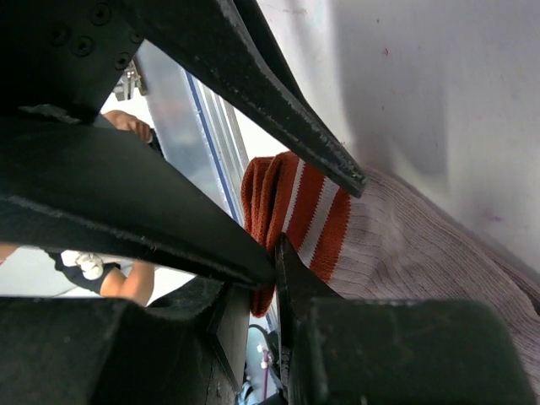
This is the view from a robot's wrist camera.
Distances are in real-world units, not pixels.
(1) How far is it from the spot at pixel (367, 145) over to the spot at pixel (458, 72)?
Solution: 4.5 cm
(2) Checking: how far is the spot at pixel (118, 187) from my camera right now?
Solution: 7.6 cm
(3) What's the camera's distance to the spot at pixel (367, 145)?
Solution: 12.7 cm
(4) What is the direct line distance between the spot at pixel (118, 187) and the spot at pixel (477, 175)?
Solution: 9.3 cm
(5) closer one? the spot at pixel (527, 208) / the spot at pixel (180, 371)
Solution: the spot at pixel (180, 371)
(6) Find the distance between the spot at pixel (180, 371) and the spot at pixel (202, 290).
Solution: 3.4 cm
(7) Tell me the distance from the camera to the spot at pixel (477, 175).
Solution: 9.0 cm
(8) Find the distance between the spot at pixel (458, 72) and the camera.
Solution: 8.5 cm
